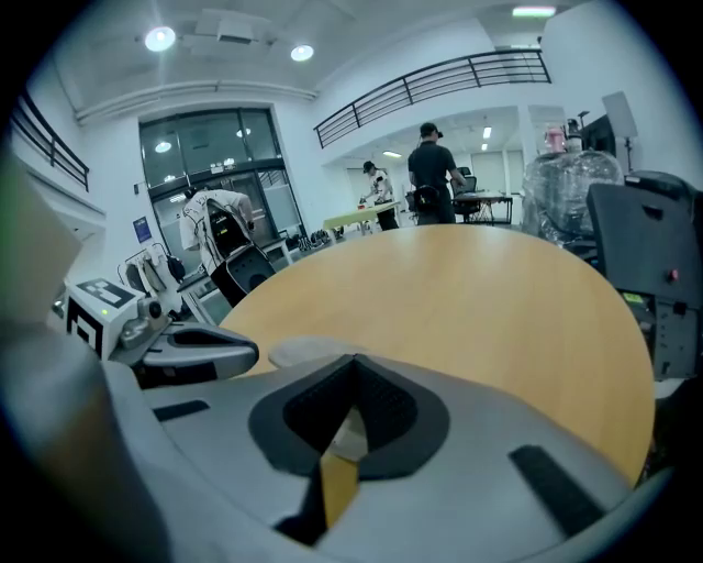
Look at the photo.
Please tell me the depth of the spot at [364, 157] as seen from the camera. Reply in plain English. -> Measured from the camera, the spot at [364, 157] is 15.9 ft away.
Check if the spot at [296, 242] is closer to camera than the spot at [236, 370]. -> No.
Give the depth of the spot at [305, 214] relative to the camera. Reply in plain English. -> The spot at [305, 214] has a depth from the camera of 15.3 ft.
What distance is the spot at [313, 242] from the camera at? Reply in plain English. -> The estimated depth of the spot at [313, 242] from the camera is 15.5 ft.
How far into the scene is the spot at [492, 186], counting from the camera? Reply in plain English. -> The distance between the lens and the spot at [492, 186] is 14.5 ft.
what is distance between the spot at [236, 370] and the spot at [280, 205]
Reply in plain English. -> distance from the spot at [236, 370] to the spot at [280, 205] is roughly 17.1 ft
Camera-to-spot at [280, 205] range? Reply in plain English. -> Looking through the camera, the spot at [280, 205] is about 14.4 ft away.
